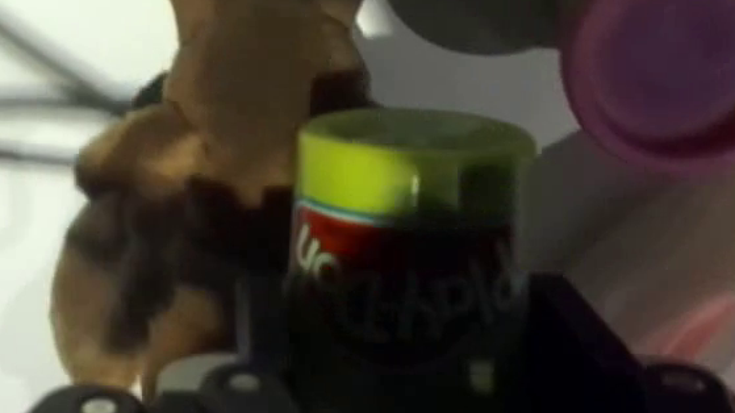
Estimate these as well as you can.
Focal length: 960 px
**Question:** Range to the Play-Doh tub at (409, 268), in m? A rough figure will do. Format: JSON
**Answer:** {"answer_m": 0.15}

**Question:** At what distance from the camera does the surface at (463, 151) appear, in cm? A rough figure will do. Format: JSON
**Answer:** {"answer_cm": 15}

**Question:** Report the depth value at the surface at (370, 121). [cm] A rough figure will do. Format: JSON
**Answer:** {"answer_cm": 17}

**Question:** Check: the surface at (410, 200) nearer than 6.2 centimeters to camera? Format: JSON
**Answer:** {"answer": false}

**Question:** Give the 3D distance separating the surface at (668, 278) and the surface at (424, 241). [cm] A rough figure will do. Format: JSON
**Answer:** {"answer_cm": 13}

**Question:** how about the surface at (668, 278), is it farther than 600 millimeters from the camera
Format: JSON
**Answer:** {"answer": false}

